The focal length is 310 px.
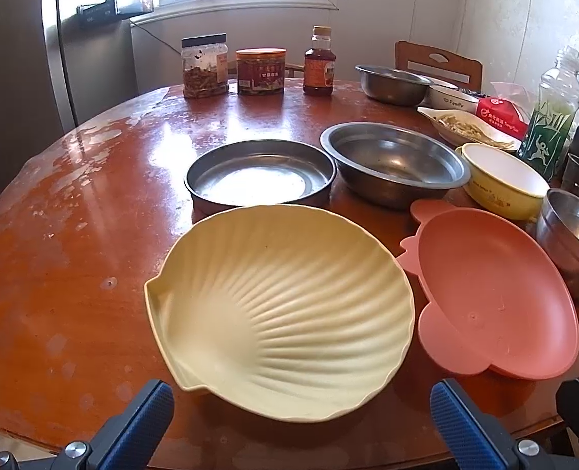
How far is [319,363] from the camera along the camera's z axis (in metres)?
0.150

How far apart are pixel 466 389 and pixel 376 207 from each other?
174 millimetres

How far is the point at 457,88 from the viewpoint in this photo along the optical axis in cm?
59.9

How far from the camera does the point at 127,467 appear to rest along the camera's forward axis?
0.061 metres

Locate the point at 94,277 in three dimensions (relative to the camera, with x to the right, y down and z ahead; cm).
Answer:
(-15.0, 2.6, 20.5)

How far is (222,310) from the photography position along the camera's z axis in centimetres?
17.8

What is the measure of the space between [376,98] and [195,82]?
1.208 feet

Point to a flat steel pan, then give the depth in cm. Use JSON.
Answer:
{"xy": [259, 180], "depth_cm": 30.6}

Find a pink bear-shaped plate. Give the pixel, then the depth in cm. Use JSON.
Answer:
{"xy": [491, 292], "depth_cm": 19.2}

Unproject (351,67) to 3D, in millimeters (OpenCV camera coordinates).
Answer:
(280, -818, 1331)

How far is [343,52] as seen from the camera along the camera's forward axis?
1.284 meters

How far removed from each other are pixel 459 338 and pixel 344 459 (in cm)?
8.5

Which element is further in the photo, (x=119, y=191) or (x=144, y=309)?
(x=119, y=191)

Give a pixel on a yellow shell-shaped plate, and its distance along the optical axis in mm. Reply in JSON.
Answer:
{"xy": [282, 312], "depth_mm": 177}

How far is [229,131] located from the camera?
41.9cm

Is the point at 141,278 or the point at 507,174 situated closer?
the point at 141,278

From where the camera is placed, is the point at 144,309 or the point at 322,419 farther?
the point at 144,309

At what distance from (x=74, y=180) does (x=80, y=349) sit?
0.272 meters

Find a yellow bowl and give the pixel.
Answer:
(506, 180)

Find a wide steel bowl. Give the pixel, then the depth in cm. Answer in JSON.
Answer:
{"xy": [392, 162], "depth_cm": 33.4}

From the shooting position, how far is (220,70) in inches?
22.79

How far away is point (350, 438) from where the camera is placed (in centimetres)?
12.4

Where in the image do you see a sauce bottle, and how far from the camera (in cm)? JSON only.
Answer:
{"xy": [318, 62], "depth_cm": 55.0}
